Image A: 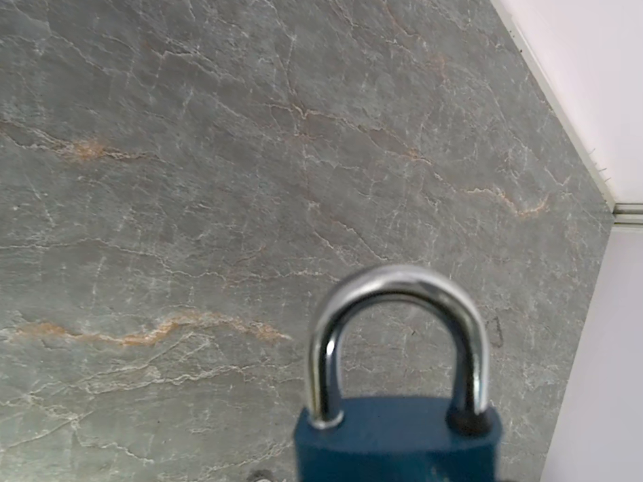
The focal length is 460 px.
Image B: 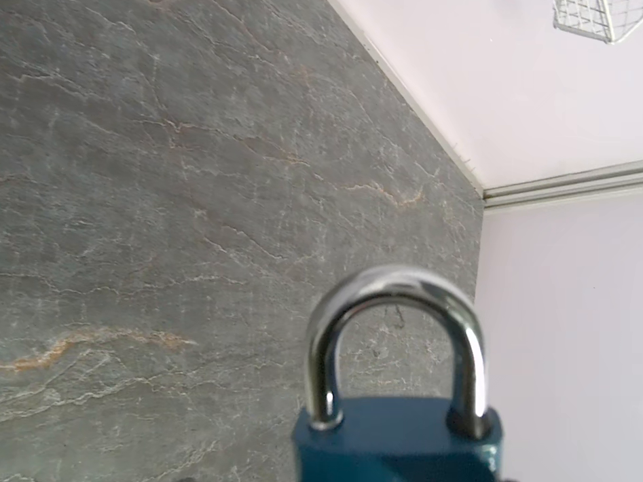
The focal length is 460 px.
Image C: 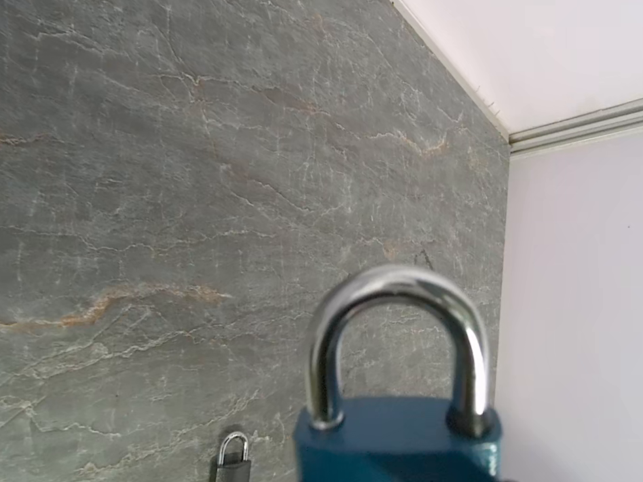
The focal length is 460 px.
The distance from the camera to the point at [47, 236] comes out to 32 cm.
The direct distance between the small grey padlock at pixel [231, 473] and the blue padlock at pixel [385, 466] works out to 34 cm.
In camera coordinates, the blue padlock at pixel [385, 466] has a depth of 8 cm.
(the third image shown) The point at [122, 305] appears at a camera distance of 34 cm.
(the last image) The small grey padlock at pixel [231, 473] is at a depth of 38 cm.
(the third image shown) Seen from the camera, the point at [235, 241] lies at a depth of 41 cm.
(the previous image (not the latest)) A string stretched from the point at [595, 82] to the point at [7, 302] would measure 69 cm.
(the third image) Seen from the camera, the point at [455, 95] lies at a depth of 70 cm.
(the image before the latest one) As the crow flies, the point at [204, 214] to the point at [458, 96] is 47 cm.
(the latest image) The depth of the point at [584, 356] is 68 cm.
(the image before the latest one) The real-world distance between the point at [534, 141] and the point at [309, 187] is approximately 45 cm.
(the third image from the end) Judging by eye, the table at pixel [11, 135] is 28 cm from the camera.
